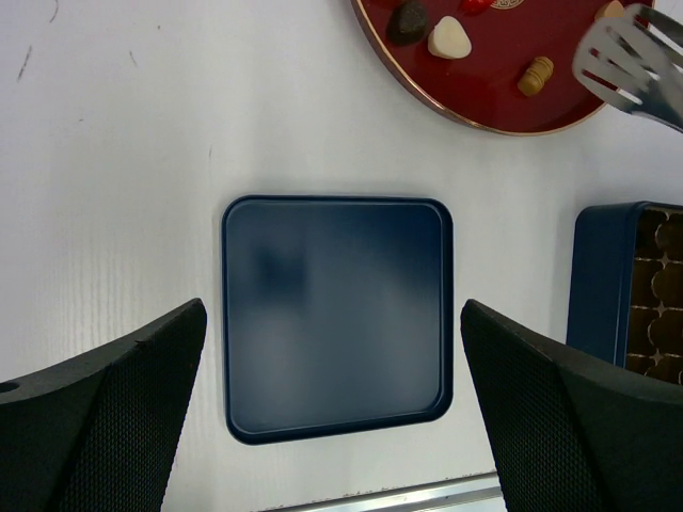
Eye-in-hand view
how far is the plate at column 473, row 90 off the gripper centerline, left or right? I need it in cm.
right: 11.7 cm
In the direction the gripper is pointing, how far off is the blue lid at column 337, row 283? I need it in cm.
11.5 cm
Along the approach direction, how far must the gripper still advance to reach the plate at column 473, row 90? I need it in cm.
25.6 cm
